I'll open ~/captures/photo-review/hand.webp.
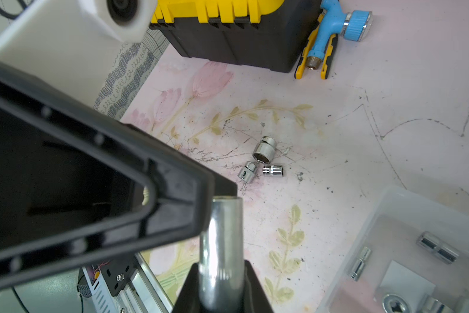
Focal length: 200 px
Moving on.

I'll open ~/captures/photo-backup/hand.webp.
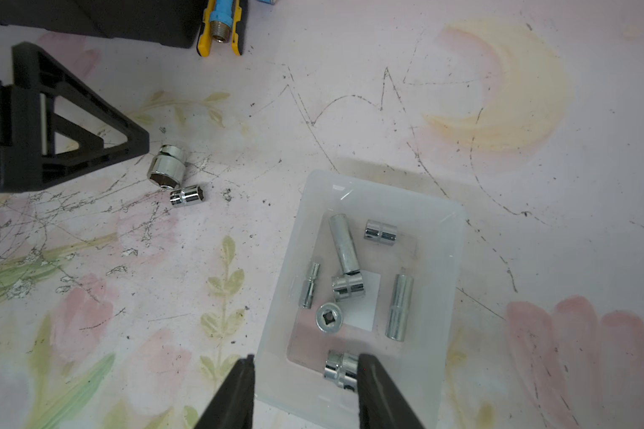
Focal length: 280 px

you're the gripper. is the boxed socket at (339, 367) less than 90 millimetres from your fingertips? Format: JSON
{"value": false}
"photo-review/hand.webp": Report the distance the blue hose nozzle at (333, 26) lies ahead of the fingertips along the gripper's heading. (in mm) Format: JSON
{"value_mm": 312}
